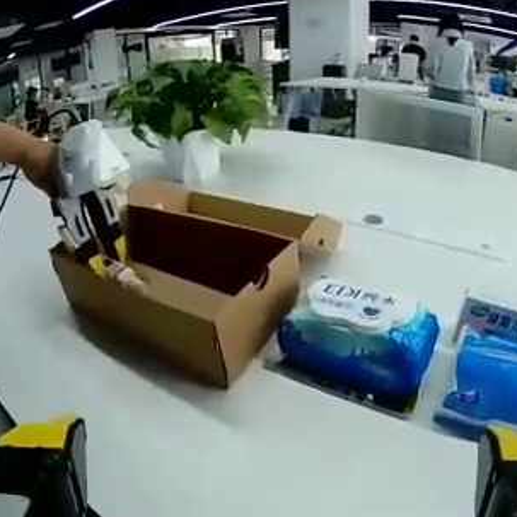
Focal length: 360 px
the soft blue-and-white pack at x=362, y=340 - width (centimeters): 10.0
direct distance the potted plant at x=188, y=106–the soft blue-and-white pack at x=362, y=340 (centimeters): 63.1
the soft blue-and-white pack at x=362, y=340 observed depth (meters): 0.311
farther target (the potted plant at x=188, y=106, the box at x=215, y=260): potted plant
